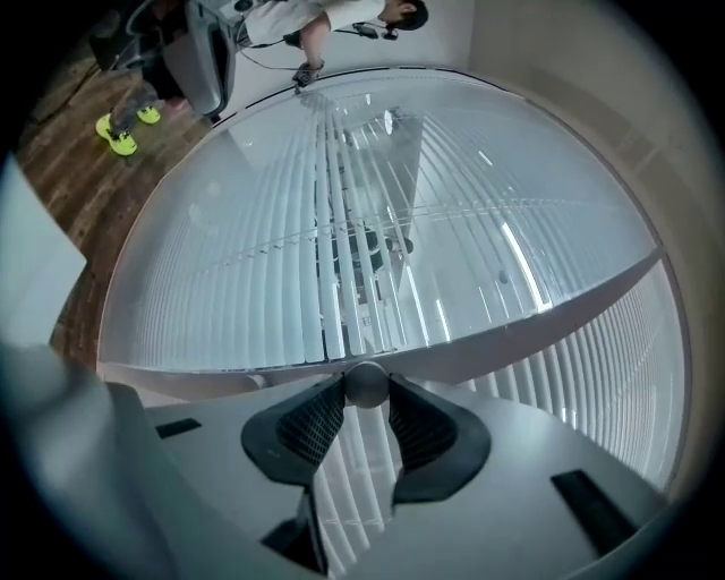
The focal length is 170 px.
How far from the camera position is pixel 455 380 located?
0.388 ft

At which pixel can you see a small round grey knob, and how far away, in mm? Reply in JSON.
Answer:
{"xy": [365, 383], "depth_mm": 105}

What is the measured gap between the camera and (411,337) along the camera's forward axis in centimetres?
14.8

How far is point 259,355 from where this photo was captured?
15.2 centimetres

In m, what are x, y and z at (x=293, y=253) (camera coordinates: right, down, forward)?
(-0.085, -0.043, 0.197)

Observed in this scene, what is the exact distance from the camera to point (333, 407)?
0.300 ft

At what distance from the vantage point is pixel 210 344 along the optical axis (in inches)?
6.40

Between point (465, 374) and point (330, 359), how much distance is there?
11.5cm

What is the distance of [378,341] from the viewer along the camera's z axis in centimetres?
14.9

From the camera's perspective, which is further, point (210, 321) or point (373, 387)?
point (210, 321)

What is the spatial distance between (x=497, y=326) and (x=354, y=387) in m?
0.138

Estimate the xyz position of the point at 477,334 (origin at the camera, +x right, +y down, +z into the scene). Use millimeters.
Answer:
(100, 41, 132)

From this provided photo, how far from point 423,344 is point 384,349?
0.113ft

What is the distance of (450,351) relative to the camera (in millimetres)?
129

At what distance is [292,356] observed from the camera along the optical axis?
15.0cm

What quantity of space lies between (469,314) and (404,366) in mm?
82
